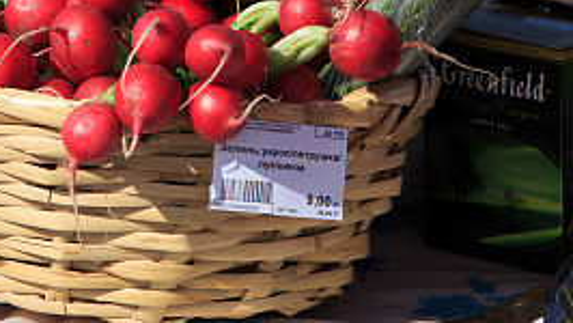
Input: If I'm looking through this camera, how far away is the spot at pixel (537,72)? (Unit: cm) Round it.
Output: Approximately 82 centimeters
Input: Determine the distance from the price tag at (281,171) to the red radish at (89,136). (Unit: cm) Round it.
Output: Approximately 9 centimeters
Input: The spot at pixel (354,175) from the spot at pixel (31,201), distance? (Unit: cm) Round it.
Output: Approximately 14 centimeters
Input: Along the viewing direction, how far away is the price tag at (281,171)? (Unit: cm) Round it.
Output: Approximately 76 centimeters
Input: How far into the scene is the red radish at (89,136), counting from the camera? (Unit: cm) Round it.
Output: Approximately 73 centimeters
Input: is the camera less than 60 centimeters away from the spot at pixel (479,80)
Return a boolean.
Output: False
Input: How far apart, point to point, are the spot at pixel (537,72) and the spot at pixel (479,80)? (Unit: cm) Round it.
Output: Approximately 3 centimeters
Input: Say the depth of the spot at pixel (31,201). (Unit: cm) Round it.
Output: Approximately 77 centimeters
